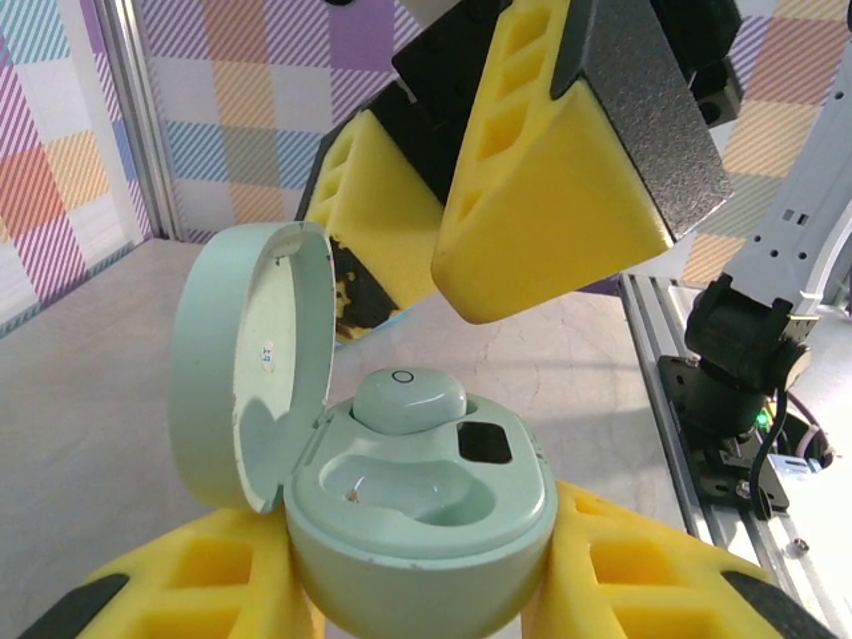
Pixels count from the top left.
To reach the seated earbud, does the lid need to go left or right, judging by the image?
right
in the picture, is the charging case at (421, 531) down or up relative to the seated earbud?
down
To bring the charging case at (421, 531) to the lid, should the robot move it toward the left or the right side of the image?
left
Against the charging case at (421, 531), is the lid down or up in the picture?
up
